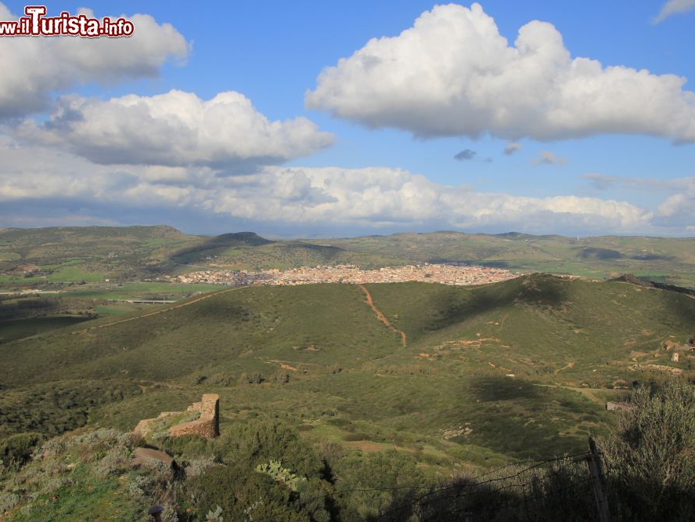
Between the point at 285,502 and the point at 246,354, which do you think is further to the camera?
the point at 246,354

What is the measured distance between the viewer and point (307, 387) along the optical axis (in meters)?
58.3

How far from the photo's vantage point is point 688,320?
2926 inches

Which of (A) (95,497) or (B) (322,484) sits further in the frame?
(B) (322,484)

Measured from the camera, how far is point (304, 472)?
18.3 metres

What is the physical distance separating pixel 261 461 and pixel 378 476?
589 centimetres

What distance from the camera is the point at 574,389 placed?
42311 millimetres

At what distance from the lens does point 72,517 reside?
1135cm

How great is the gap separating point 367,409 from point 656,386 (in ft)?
85.3

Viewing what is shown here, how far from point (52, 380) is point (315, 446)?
57.3 meters

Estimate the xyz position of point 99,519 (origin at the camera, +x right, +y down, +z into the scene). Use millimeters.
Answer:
(-6005, 6257, 11267)

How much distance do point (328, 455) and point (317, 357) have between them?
2068 inches

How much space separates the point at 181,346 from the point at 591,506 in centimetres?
7862

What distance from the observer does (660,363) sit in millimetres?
49332

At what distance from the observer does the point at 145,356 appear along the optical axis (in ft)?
248

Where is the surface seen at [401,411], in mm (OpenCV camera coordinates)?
(5352, 14890, 44939)

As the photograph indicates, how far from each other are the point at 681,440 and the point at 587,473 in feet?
9.27

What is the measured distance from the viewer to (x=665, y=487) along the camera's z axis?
37.0 ft

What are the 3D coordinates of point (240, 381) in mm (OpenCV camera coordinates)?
(-14957, 16955, 64677)

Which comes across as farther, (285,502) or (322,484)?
(322,484)

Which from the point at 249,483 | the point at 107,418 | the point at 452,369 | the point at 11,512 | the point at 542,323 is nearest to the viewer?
the point at 11,512

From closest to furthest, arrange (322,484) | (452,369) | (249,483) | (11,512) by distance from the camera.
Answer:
(11,512) → (249,483) → (322,484) → (452,369)

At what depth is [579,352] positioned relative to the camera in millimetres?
66940
